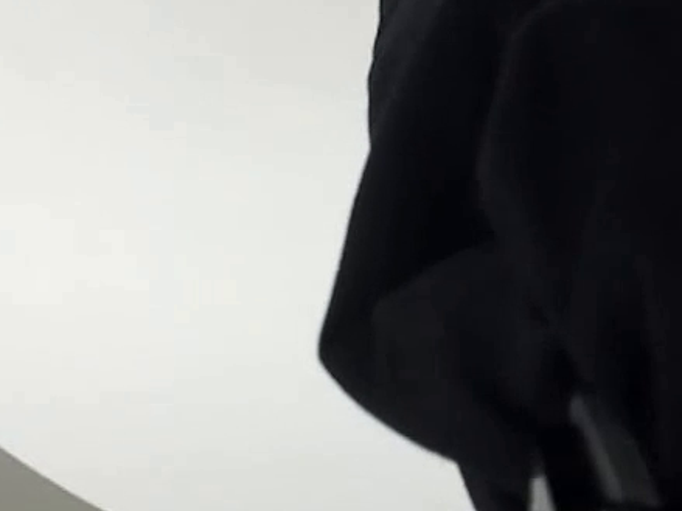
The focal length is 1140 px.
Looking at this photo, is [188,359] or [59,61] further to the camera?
[188,359]

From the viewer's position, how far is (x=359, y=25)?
57.8 centimetres

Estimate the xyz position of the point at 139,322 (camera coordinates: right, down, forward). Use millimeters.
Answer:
(-129, 44, 743)

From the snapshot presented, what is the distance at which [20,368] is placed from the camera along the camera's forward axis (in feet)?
2.652

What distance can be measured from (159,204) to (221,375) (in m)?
0.126

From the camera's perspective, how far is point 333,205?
0.642 meters

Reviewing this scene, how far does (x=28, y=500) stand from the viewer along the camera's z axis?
1723mm

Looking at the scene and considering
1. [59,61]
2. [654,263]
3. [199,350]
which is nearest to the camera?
[654,263]

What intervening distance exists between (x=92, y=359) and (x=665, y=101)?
2.135ft

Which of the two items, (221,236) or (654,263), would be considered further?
(221,236)

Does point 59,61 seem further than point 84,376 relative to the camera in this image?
No

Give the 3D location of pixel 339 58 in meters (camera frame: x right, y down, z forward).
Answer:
(0.000, -0.100, 0.592)

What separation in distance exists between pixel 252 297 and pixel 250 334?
2.9 cm

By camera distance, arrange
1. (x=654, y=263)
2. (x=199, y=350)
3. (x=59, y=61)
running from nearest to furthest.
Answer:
1. (x=654, y=263)
2. (x=59, y=61)
3. (x=199, y=350)

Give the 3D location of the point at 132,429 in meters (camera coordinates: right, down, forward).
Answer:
(-0.145, 0.122, 0.802)

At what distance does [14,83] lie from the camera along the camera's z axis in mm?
674

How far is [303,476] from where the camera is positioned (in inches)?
30.31

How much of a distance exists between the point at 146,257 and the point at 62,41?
0.138 metres

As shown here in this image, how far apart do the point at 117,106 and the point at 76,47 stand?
0.037 m

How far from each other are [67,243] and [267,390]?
155 millimetres

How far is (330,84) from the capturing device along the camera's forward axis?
601 millimetres

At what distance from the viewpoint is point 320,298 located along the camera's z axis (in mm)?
681

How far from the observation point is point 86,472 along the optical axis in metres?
0.847
